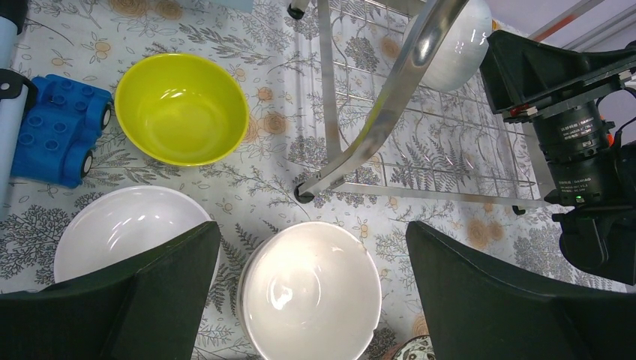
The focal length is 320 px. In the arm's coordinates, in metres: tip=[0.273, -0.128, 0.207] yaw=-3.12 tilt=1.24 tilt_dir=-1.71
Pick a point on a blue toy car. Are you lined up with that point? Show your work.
Blue toy car: pixel (67, 119)
Going straight down, the gripper lands at: (254, 251)
Offset right in the image ≈ -0.150 m
Offset up in the image ≈ 0.104 m
Image right, in the arm's axes = (cos(yaw), sin(yaw)) = (cos(-3.12), sin(-3.12)) = (-1.000, -0.022)
Image up, in the arm's axes = (-sin(yaw), cos(yaw)) = (0.022, -1.000)
Move = offset right × image right + offset up × image up = -0.150 × (-1.000, -0.022) + 0.104 × (0.022, -1.000) = (0.152, -0.101) m
New position = tip + move = (0.273, -0.128) + (0.152, -0.101) = (0.425, -0.229) m
Distance to move = √(0.152² + (-0.101)²) = 0.182 m
Lined up (within 0.02 m)? 0.182 ≥ 0.02, so no
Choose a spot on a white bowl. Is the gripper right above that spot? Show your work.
White bowl: pixel (310, 294)
Going straight down, the gripper lands at: (254, 251)
Offset right in the image ≈ 0.068 m
Offset up in the image ≈ -0.030 m
Image right, in the arm's axes = (cos(yaw), sin(yaw)) = (cos(-3.12), sin(-3.12)) = (-1.000, -0.022)
Image up, in the arm's axes = (-sin(yaw), cos(yaw)) = (0.022, -1.000)
Move = offset right × image right + offset up × image up = 0.068 × (-1.000, -0.022) + (-0.030) × (0.022, -1.000) = (-0.069, 0.029) m
New position = tip + move = (0.273, -0.128) + (-0.069, 0.029) = (0.204, -0.099) m
Distance to move = √((-0.069)² + 0.029²) = 0.075 m
Lined up (within 0.02 m)? 0.075 ≥ 0.02, so no
